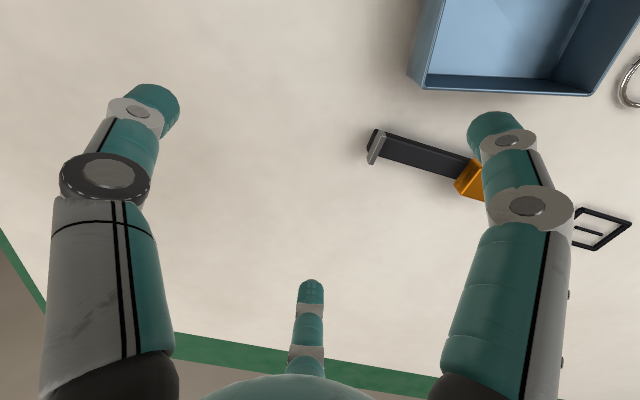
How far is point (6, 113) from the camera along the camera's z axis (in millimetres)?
269

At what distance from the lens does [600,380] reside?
598 millimetres

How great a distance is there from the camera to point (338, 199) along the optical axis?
0.32 metres

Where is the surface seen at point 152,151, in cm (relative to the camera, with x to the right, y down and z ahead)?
(-5.5, -1.6, 8.3)

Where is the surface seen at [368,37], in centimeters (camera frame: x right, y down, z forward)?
(4.1, -13.8, 21.7)

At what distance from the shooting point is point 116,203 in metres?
0.06

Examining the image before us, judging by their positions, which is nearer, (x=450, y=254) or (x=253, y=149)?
(x=253, y=149)

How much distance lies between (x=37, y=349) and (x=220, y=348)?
4.349ft

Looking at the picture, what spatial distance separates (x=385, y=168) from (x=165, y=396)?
0.902ft

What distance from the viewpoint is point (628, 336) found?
48.0cm

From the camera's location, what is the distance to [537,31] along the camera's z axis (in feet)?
0.68

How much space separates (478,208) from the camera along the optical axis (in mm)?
318

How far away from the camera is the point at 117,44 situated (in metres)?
0.23

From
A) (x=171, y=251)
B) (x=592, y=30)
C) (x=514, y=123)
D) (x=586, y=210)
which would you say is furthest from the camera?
(x=171, y=251)

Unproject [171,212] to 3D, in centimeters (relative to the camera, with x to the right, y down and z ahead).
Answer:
(-19.9, 1.7, 34.1)

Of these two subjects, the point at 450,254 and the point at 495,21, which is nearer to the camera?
the point at 495,21

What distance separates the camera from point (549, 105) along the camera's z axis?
0.799ft

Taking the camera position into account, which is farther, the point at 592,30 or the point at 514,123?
the point at 592,30

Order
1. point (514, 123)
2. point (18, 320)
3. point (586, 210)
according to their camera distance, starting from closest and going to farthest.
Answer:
point (514, 123) < point (586, 210) < point (18, 320)

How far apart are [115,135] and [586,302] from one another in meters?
0.64

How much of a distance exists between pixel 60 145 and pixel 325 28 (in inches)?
12.54

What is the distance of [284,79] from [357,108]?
75mm

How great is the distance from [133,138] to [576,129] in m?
0.36
